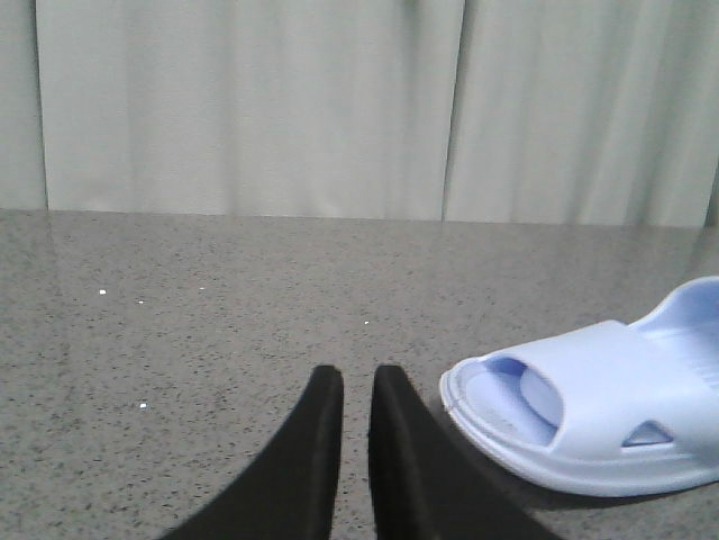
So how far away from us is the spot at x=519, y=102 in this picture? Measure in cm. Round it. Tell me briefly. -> The depth is 63 cm.
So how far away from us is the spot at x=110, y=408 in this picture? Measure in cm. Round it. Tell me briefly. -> The depth is 30 cm.
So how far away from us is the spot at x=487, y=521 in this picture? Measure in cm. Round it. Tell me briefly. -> The depth is 6 cm.
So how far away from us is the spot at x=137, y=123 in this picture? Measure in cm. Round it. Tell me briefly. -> The depth is 55 cm.
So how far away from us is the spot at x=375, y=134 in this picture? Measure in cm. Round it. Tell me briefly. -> The depth is 62 cm.
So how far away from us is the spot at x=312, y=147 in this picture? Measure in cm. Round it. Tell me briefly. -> The depth is 61 cm.
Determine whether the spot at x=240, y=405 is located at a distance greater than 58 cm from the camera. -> no
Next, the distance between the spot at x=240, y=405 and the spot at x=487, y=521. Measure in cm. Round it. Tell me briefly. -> About 27 cm apart.
